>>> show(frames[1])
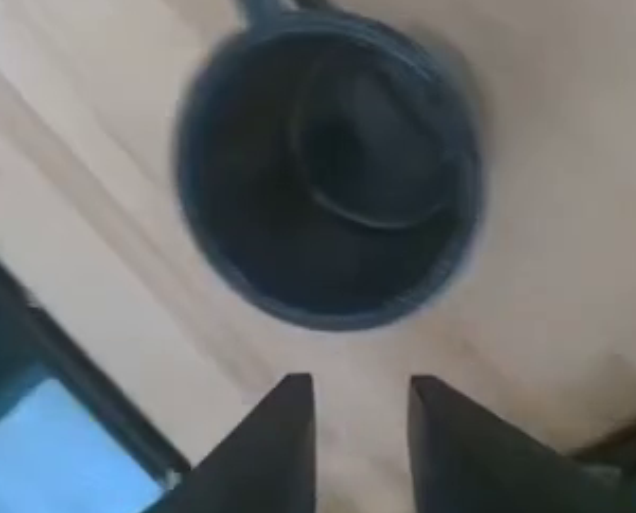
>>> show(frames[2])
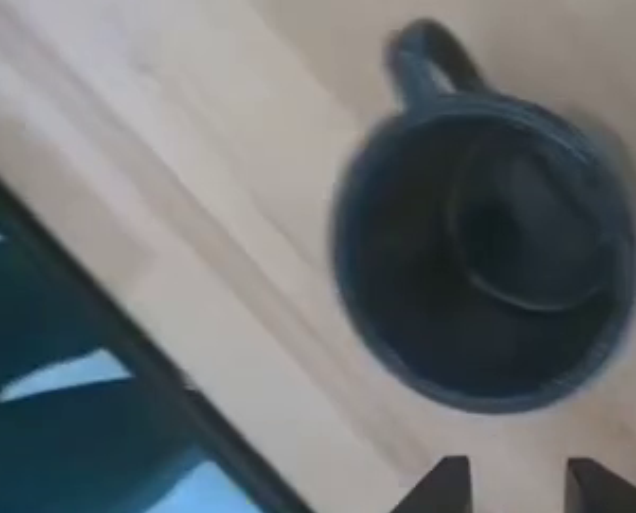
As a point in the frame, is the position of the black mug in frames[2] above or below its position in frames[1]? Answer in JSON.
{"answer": "below"}

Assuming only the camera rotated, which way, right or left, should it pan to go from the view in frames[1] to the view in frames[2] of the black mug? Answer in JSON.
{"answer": "left"}

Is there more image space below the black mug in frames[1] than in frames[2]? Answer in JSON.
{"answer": "yes"}

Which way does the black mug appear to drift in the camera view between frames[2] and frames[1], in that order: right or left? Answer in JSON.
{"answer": "left"}

